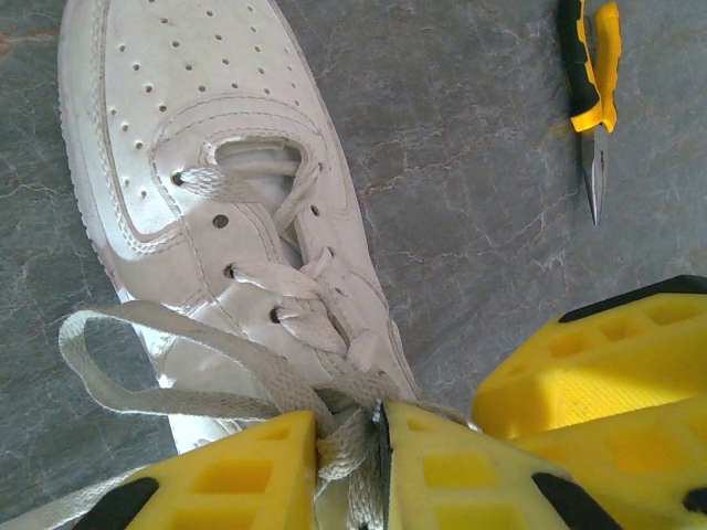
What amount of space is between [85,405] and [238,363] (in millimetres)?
92

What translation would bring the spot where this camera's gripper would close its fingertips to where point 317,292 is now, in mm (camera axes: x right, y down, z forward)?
(-9, -28, 13)

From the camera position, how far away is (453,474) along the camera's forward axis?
0.231ft

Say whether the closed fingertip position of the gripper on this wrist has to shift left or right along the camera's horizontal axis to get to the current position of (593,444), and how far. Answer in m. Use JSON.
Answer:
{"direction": "right", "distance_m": 0.044}

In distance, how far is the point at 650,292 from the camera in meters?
0.114

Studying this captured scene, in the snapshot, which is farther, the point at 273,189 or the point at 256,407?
the point at 273,189

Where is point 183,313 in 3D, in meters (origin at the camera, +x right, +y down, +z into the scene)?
(-0.042, 0.012, 0.110)

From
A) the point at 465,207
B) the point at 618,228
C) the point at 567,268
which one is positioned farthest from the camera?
the point at 618,228

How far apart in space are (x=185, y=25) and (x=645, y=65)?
1.303ft

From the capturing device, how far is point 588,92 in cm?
29.2

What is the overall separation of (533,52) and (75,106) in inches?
10.90

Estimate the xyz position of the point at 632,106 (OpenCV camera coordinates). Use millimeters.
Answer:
(231, -130, 350)

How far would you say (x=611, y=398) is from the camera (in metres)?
0.100

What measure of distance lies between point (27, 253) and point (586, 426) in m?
0.171

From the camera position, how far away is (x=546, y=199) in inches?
11.37

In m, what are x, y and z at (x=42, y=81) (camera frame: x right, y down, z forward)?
(-0.106, -0.064, 0.150)

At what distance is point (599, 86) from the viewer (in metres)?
0.303

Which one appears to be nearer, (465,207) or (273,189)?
(273,189)

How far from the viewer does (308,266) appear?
115mm

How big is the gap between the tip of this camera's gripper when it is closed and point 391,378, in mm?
20

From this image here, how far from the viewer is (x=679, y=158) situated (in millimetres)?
390

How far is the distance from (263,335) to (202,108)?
60mm

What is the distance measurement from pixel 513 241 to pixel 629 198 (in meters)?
0.146

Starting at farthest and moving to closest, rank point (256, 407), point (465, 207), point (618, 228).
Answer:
point (618, 228), point (465, 207), point (256, 407)

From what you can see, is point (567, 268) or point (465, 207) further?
point (567, 268)

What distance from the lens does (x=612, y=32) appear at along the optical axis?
0.309 metres

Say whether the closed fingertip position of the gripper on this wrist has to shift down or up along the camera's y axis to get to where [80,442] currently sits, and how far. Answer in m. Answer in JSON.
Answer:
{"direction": "down", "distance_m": 0.028}
